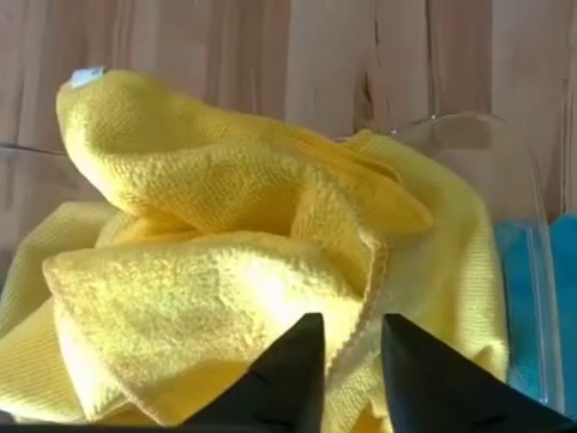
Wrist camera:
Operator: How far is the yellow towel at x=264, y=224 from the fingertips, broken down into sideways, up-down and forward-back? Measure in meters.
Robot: left 0.03, up 0.01, forward 0.07
